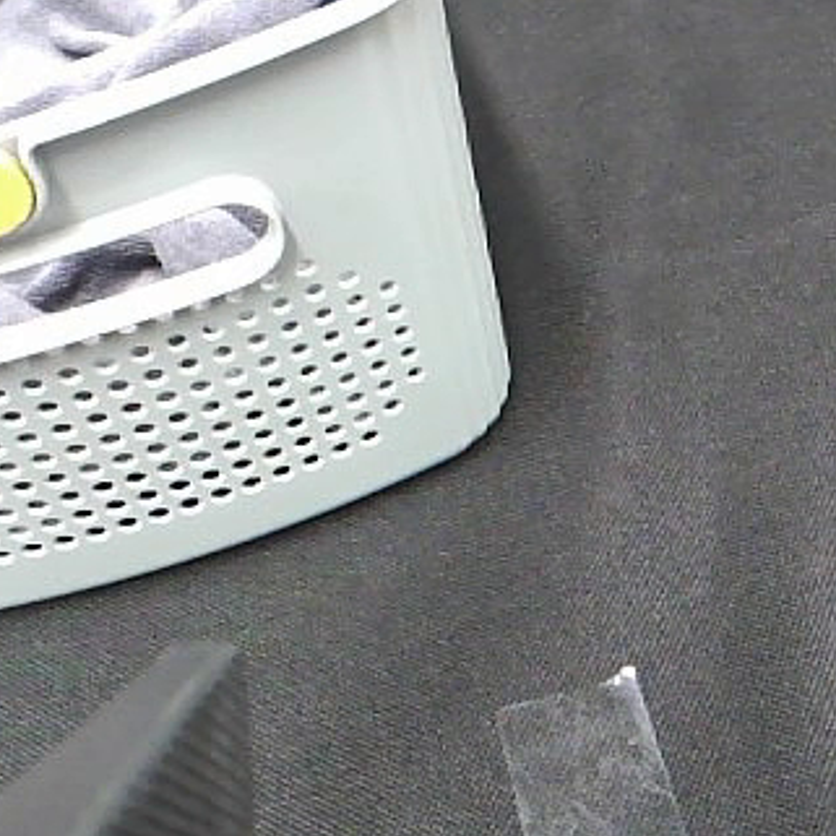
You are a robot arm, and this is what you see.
how much distance between gripper fingers and the basket at (183, 438)
No need to be exact.

Approx. 29 centimeters.

